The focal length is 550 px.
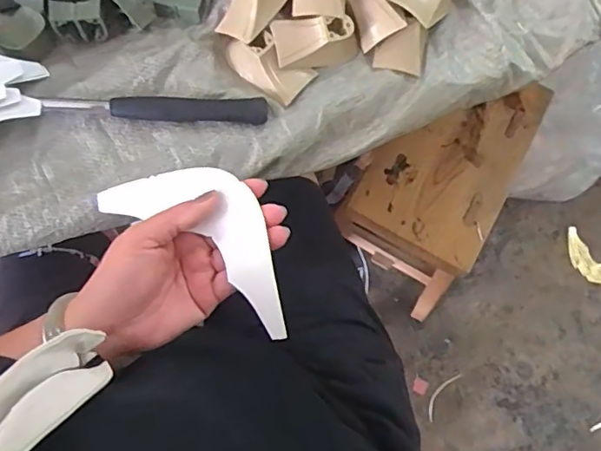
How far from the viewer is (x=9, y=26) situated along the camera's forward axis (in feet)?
1.67

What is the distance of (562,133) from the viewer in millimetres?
921

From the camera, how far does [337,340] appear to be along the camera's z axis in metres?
0.55

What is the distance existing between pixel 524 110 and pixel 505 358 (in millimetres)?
560

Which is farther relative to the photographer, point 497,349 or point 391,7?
point 497,349

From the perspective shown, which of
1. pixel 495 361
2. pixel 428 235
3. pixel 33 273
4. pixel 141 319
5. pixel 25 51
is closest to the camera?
pixel 141 319

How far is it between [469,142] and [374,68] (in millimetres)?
336

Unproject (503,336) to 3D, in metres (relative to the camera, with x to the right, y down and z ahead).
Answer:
(0.428, 0.235, 1.151)

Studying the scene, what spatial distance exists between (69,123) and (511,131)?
1.998ft

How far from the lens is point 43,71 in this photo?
493mm

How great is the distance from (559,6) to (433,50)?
0.14m

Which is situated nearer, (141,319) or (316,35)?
(141,319)

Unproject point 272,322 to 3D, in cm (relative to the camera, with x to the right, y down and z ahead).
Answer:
(-1.8, 6.3, 35.6)

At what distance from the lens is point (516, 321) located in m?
1.16

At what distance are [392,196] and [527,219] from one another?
0.61 m

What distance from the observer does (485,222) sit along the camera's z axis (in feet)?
2.50

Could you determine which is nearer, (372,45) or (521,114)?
(372,45)

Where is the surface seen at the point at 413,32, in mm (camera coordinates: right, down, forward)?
(105, -179, 504)

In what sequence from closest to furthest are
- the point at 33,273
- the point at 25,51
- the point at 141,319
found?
1. the point at 141,319
2. the point at 25,51
3. the point at 33,273

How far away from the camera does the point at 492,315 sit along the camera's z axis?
1.17 m

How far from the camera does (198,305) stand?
39.0 cm

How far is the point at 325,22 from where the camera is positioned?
0.49 meters

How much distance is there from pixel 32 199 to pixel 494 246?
1005mm
